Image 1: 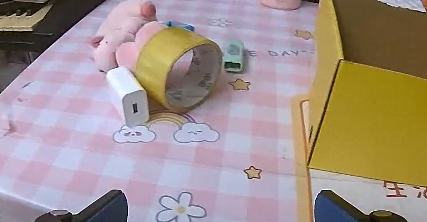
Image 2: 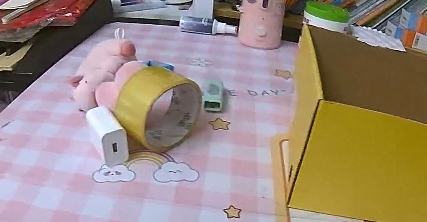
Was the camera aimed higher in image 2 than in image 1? Yes.
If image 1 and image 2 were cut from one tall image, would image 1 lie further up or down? Down.
